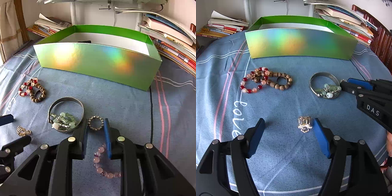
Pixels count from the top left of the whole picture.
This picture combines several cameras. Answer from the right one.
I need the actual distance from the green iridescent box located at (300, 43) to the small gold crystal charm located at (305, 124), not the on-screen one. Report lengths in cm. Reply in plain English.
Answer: The small gold crystal charm located at (305, 124) lies at a distance from the green iridescent box located at (300, 43) of about 16 cm.
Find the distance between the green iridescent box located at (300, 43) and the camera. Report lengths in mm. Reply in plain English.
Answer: The green iridescent box located at (300, 43) has a depth from the camera of 177 mm.
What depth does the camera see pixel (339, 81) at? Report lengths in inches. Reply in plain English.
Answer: In this image, the depth of pixel (339, 81) is roughly 7 in.
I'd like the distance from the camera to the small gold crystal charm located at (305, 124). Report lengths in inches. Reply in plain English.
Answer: The depth of the small gold crystal charm located at (305, 124) is 5 in.
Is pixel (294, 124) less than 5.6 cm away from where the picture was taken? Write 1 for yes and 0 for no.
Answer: 0
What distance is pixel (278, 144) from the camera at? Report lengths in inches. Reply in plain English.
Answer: The z-distance from the camera to pixel (278, 144) is 4 in.
